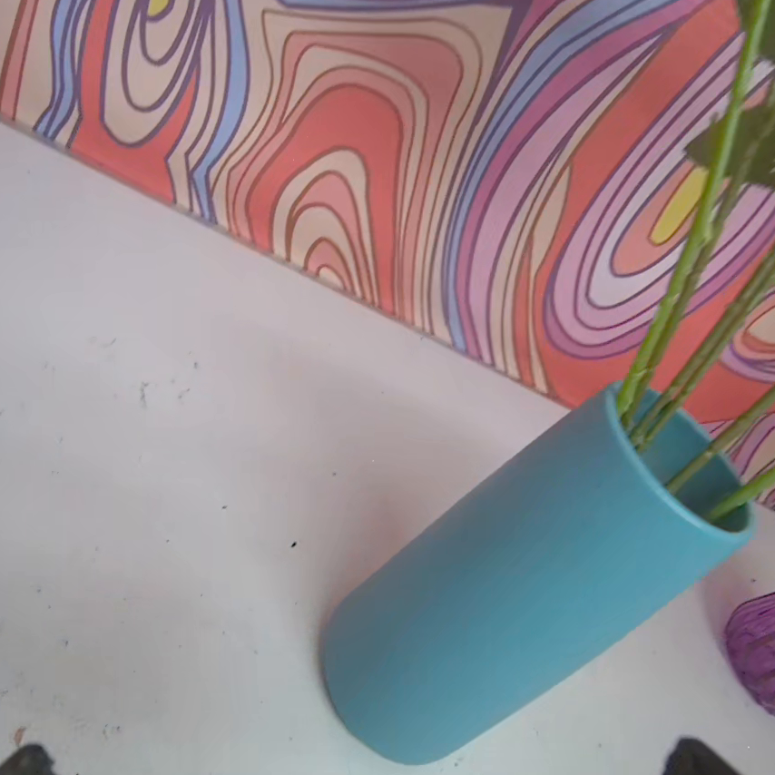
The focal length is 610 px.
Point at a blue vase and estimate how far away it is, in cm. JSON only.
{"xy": [566, 549], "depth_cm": 22.7}
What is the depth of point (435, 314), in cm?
65.2
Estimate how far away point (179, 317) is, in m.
0.46
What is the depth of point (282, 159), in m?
0.55
